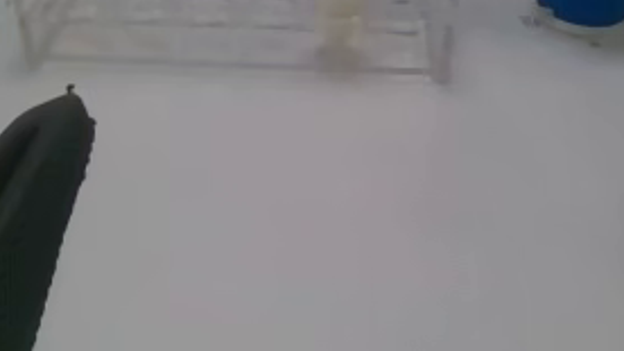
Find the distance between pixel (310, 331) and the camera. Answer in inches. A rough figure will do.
Approximately 11 inches.

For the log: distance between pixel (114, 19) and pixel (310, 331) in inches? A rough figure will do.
Approximately 9 inches.

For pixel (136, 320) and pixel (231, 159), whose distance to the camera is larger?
Pixel (231, 159).

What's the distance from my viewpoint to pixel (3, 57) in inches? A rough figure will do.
Approximately 16 inches.

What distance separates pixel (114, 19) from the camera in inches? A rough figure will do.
Approximately 16 inches.

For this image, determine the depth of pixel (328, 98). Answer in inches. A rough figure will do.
Approximately 16 inches.

